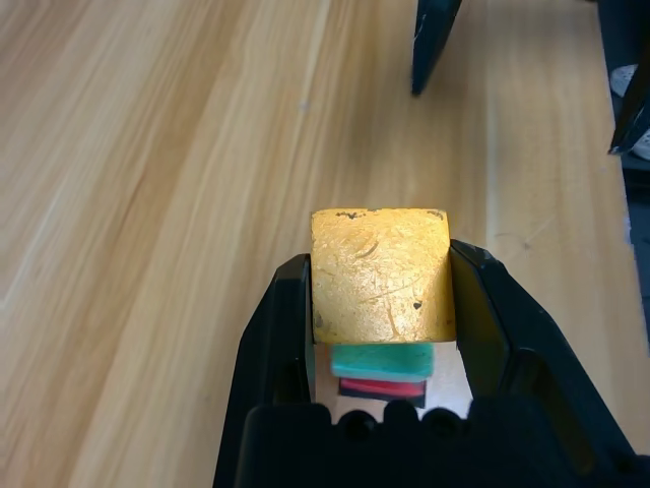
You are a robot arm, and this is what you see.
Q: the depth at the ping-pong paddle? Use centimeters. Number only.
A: Ping-pong paddle not visible.
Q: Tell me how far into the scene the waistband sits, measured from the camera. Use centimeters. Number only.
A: No waistband in this image.
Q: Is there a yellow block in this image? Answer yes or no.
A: Yes.
